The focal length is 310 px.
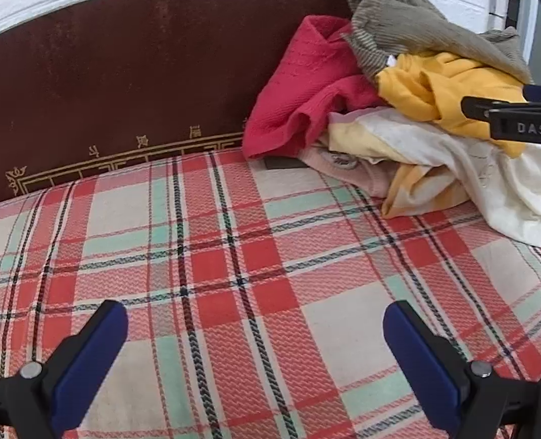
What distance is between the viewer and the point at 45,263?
289mm

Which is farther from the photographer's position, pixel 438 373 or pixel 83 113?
pixel 83 113

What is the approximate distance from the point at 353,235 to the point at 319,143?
0.13m

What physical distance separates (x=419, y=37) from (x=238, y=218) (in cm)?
30.3

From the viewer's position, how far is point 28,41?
263mm

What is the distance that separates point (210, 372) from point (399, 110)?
0.31m

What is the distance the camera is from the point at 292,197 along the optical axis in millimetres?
371

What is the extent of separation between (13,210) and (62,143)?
136 mm

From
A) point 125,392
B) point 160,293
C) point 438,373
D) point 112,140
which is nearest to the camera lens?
point 438,373

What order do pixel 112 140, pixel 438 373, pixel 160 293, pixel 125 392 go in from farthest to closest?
pixel 112 140 → pixel 160 293 → pixel 125 392 → pixel 438 373

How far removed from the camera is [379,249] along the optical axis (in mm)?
314

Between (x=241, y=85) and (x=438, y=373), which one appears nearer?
(x=438, y=373)

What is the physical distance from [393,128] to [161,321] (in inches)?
11.76

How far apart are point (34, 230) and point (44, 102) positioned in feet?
0.59

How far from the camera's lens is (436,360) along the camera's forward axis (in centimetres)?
7.3

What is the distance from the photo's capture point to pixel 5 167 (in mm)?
359

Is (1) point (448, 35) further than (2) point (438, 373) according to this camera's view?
Yes

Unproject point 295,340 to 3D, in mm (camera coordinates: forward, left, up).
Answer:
(244, -21, -100)

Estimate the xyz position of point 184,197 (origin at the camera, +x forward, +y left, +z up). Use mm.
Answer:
(371, 106, 27)

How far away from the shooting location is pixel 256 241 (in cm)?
32.2

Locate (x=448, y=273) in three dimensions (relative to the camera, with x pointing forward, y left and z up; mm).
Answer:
(289, -190, -57)

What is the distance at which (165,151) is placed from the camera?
425mm

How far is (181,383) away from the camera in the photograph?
0.21 meters
